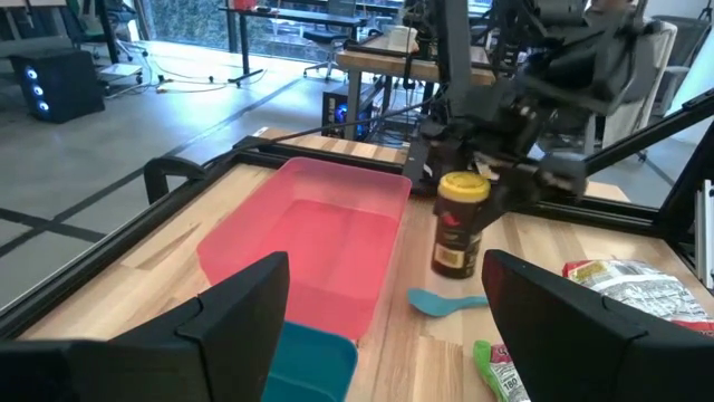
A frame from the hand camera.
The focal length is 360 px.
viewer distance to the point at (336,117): 2.5m
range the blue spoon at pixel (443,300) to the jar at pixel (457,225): 0.1m
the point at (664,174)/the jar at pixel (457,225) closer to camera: the jar at pixel (457,225)
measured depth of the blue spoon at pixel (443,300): 0.4m
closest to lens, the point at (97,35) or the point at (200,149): the point at (200,149)
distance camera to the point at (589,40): 0.3m
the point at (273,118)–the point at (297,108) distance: 0.3m
